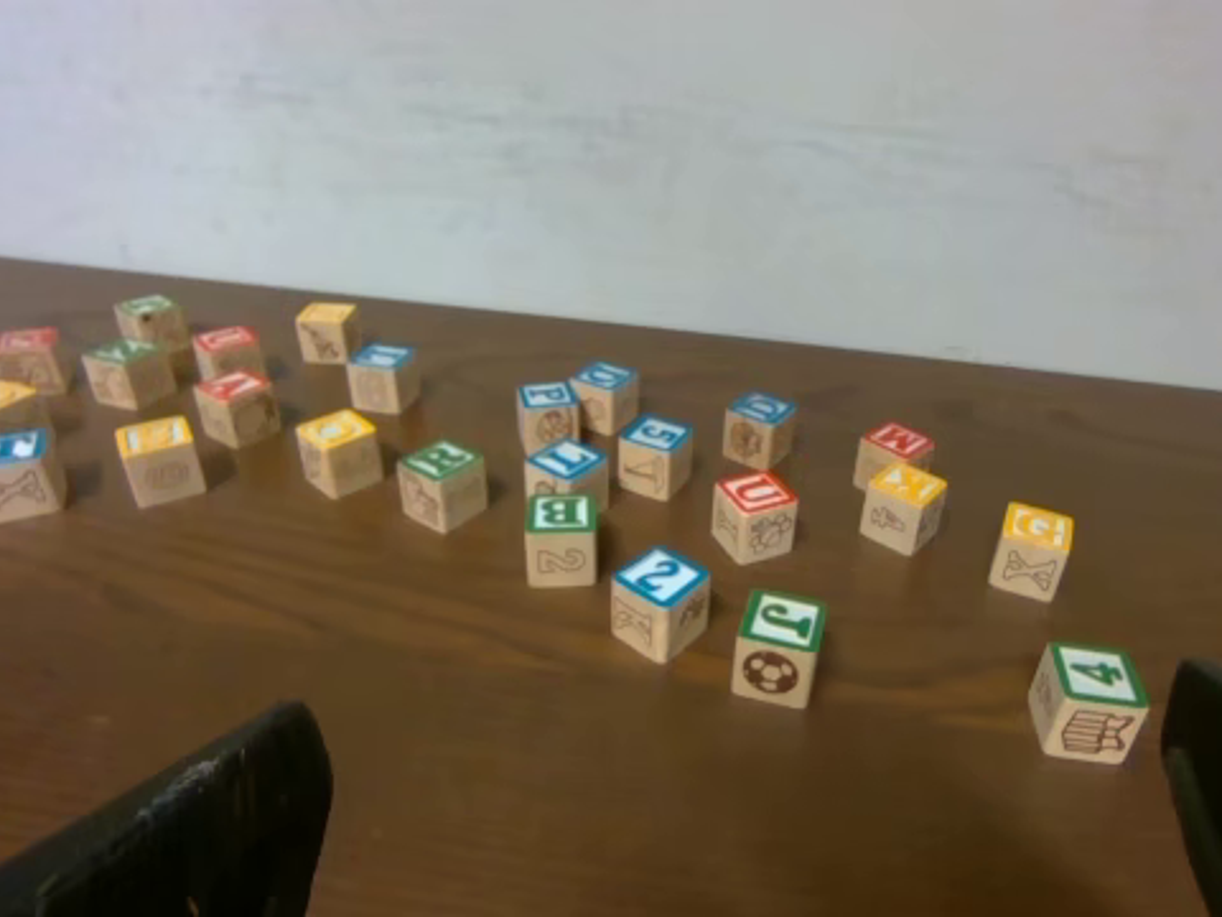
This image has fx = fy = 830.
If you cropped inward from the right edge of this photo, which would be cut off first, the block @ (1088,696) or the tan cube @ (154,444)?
the block

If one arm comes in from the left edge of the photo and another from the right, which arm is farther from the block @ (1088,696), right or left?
left

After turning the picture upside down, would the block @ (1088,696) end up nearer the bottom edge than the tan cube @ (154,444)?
no

